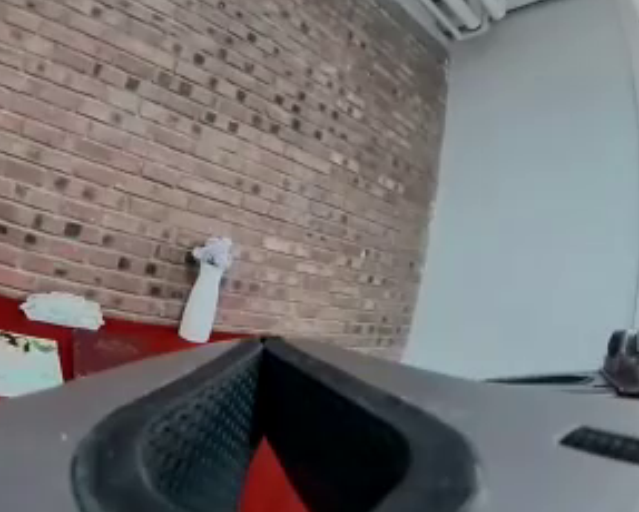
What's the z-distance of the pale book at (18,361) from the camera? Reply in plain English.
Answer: The pale book at (18,361) sits 45.3 cm from the camera.
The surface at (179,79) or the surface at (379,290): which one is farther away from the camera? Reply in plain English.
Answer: Comparing the surface at (179,79) with the surface at (379,290), the object at greater depth is the surface at (379,290).
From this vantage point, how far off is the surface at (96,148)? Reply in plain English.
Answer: Along the camera's viewing axis, the surface at (96,148) is 77.6 cm out.
